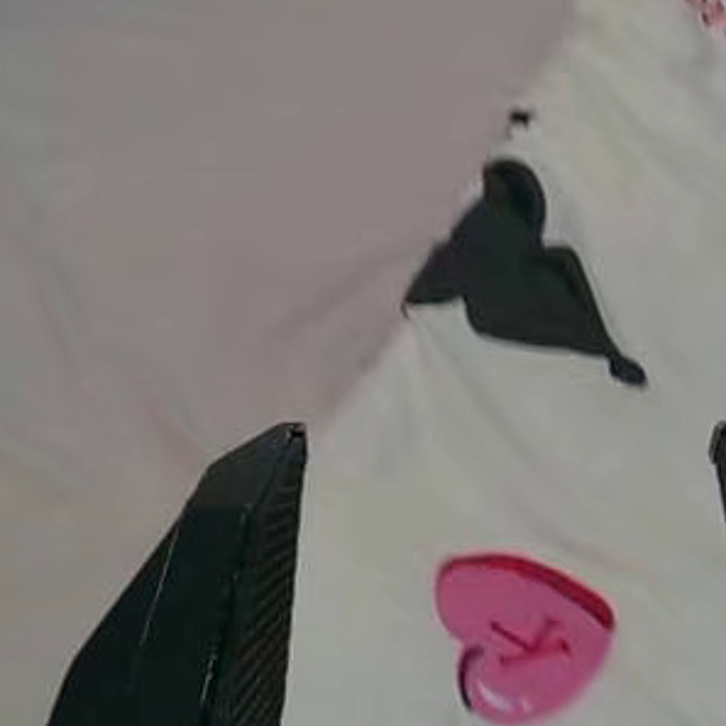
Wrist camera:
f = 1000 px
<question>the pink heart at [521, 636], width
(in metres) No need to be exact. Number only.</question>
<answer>0.05</answer>
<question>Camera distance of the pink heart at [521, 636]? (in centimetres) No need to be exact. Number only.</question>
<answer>36</answer>
